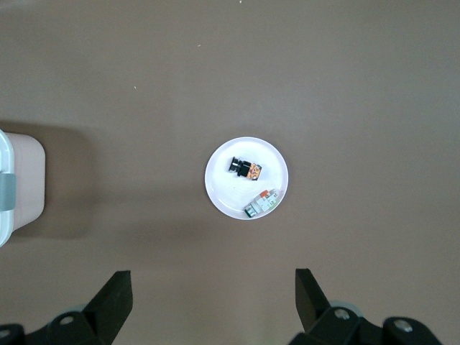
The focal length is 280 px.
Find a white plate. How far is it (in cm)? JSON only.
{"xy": [231, 192], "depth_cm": 63.4}
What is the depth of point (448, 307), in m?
0.667
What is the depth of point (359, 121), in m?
0.623
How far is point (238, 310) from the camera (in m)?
0.664
